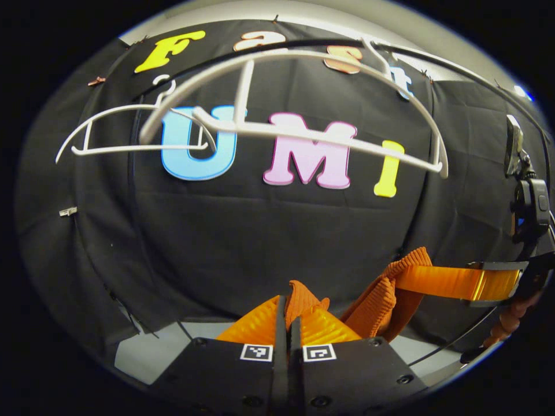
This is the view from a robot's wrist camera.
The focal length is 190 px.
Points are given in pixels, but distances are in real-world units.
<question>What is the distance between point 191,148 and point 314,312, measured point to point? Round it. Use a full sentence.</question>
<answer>The vector from point 191,148 to point 314,312 has a length of 43 cm.</answer>
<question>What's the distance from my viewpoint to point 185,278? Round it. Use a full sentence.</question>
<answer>From the viewpoint of this photo, point 185,278 is 72 cm away.</answer>
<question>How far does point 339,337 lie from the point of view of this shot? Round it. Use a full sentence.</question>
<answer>Measured from the camera, point 339,337 is 7 cm away.</answer>
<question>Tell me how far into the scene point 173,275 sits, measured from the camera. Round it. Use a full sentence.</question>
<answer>The camera is separated from point 173,275 by 70 cm.</answer>
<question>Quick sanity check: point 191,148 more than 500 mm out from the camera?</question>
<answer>no</answer>
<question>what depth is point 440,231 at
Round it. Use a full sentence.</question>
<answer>The distance between the lens and point 440,231 is 83 cm.</answer>
